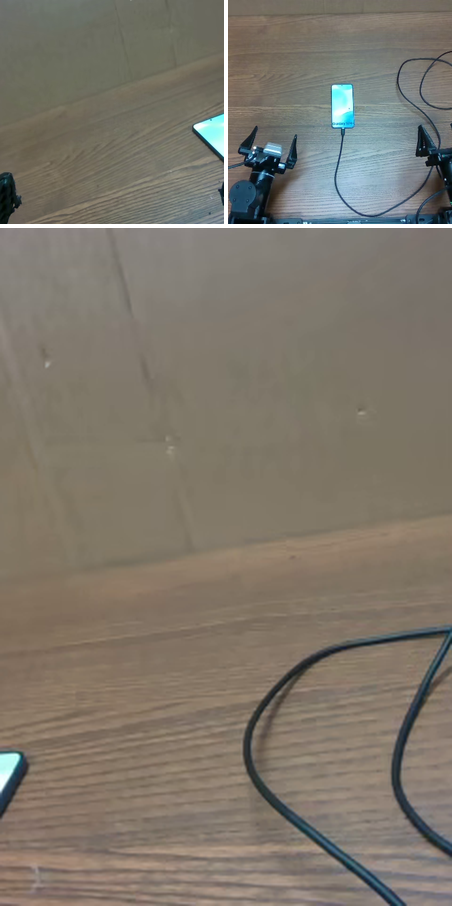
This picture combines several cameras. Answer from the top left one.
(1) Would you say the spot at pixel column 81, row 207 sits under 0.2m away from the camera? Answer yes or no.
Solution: no
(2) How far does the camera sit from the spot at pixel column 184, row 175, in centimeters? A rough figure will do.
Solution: 29cm
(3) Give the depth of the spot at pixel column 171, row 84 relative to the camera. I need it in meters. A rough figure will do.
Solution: 0.54m
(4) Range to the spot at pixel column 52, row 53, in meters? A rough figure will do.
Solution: 0.56m
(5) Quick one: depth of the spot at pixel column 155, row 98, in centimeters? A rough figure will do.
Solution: 50cm
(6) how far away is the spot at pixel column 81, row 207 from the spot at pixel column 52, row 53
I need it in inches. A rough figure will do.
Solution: 17in
